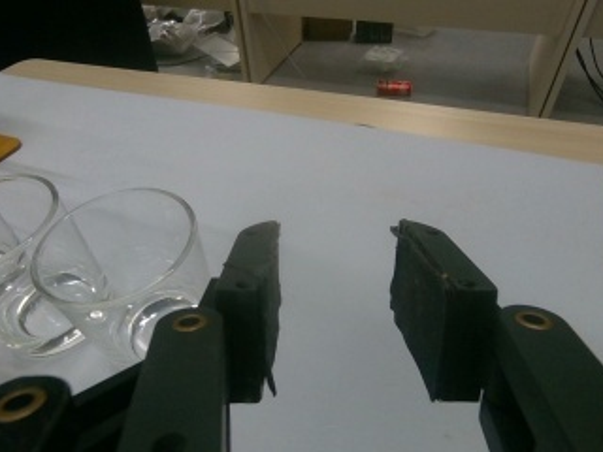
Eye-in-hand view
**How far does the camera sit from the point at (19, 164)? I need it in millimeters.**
It's roughly 384 millimeters from the lens.

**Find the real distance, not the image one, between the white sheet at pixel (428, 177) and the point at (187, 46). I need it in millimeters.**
About 2240 millimeters, straight-line.

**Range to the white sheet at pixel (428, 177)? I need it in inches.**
About 13.1 inches.

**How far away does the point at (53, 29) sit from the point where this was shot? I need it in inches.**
Its depth is about 50.3 inches.

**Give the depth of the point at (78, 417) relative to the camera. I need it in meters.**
0.058 meters.

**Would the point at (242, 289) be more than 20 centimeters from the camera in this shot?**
No.

